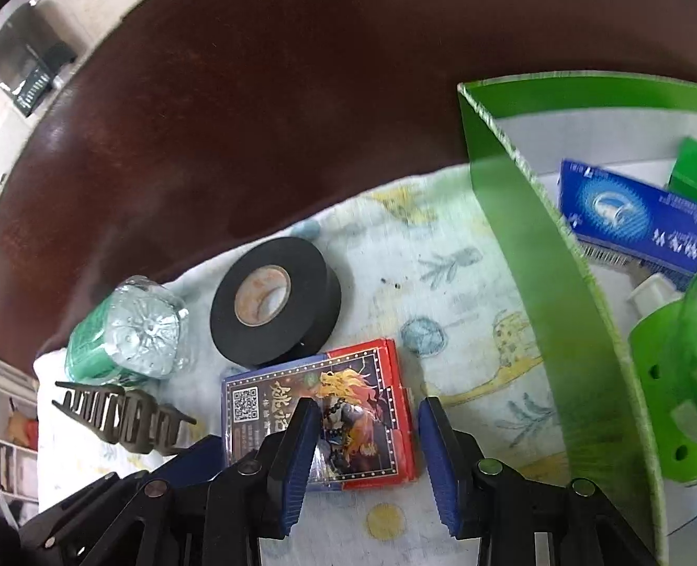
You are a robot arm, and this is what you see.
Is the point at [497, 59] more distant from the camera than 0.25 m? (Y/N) N
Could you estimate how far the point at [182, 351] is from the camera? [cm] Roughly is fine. 18 cm
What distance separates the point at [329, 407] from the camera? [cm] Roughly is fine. 12 cm
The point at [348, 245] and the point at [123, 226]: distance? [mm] 138 mm
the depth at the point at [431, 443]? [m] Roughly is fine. 0.09 m
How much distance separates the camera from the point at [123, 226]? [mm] 159 mm
